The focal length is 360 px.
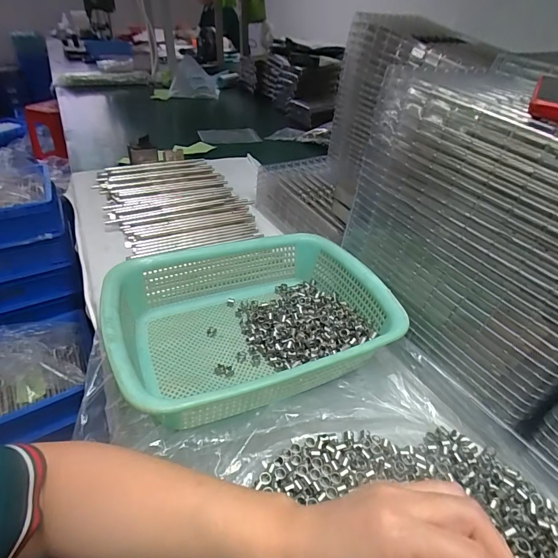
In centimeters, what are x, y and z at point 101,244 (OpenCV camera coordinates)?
(-29.1, -5.7, 58.7)

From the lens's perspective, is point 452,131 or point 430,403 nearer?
point 452,131

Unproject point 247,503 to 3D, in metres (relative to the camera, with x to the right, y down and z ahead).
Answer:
(-0.021, 0.153, 0.244)

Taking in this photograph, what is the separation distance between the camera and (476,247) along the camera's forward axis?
32.1 centimetres

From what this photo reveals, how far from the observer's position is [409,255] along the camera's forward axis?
1.288ft

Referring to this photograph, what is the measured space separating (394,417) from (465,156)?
0.259m

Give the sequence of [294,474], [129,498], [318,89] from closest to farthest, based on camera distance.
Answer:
[129,498] < [294,474] < [318,89]

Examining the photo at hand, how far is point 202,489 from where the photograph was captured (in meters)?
0.249

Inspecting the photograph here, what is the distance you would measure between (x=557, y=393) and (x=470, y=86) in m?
0.325

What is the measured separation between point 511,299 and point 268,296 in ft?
0.946

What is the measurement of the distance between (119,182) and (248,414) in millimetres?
573

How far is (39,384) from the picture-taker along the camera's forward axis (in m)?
0.866

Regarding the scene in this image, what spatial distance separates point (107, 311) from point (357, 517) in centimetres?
27.8

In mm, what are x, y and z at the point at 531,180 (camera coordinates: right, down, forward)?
(192, -75, 272)

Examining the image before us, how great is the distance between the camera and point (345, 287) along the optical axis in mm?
474

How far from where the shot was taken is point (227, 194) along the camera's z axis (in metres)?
0.734

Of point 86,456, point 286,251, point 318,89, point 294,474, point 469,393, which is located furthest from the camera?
point 318,89

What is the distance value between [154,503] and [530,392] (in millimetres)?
313

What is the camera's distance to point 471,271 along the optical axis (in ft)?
1.087

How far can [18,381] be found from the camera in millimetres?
887

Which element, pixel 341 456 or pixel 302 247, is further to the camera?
pixel 302 247

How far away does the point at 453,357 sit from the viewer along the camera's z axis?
1.214 feet

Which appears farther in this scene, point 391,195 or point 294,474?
point 391,195
